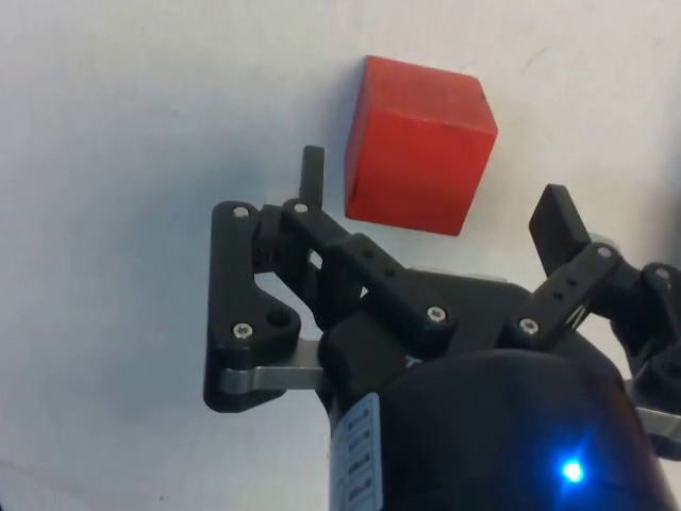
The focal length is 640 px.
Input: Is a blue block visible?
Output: no
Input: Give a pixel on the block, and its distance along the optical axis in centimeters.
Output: column 418, row 144, 24.6 cm
